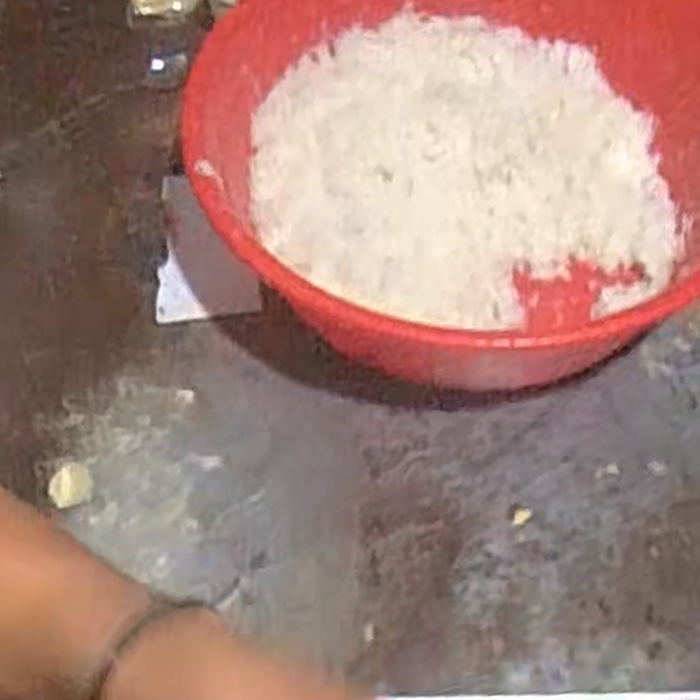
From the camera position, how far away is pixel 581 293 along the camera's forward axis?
84.8cm

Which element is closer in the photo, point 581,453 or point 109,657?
point 109,657

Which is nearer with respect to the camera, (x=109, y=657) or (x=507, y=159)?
(x=109, y=657)

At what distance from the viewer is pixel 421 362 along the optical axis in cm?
78.0

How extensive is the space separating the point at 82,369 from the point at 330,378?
0.201 m

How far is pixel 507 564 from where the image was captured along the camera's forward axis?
716 millimetres

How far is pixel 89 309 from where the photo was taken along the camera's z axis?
864 millimetres

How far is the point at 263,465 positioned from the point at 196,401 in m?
0.081

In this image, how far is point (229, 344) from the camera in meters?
0.825

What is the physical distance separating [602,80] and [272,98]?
285mm

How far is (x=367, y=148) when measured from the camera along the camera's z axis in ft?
2.790

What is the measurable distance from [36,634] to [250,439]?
0.477 meters

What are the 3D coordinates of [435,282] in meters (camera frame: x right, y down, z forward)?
(0.065, -0.052, 0.806)

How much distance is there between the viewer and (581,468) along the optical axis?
0.760 m

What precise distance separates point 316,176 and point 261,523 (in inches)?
11.39

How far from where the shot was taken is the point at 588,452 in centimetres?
76.8

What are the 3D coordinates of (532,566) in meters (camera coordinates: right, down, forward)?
(0.125, 0.149, 0.715)

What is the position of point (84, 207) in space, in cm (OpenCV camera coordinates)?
(-23.5, -12.6, 93.2)

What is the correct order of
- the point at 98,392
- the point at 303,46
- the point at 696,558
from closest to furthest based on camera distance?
1. the point at 696,558
2. the point at 98,392
3. the point at 303,46

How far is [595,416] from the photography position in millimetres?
784

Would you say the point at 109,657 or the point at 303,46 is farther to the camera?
the point at 303,46

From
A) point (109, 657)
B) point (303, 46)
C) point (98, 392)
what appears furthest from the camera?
point (303, 46)

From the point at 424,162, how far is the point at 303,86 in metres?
0.123
